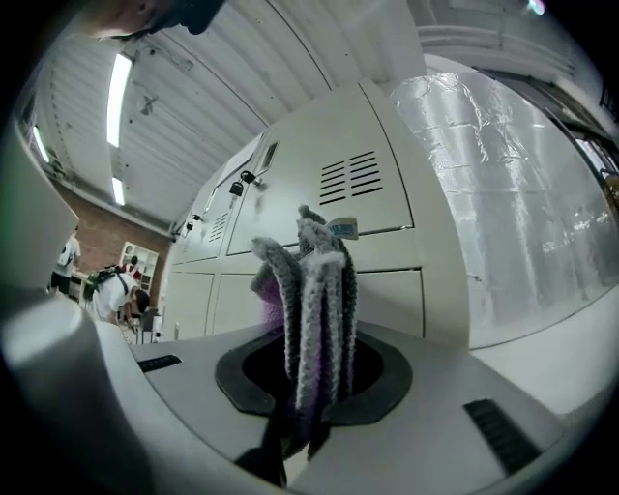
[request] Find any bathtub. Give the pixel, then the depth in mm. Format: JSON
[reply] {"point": null, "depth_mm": null}
[request] Give a pixel on any lockers, and its distance along the optical axis in mm. Format: JSON
[reply] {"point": [377, 215], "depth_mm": 115}
[request] Of pixel column 416, row 128 and pixel column 354, row 187, which sits deeper in the scene? Format: JSON
[reply] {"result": "pixel column 416, row 128"}
[request] Find which of pixel column 401, row 266 and pixel column 252, row 129 lies farther from the camera. Format: JSON
[reply] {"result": "pixel column 252, row 129"}
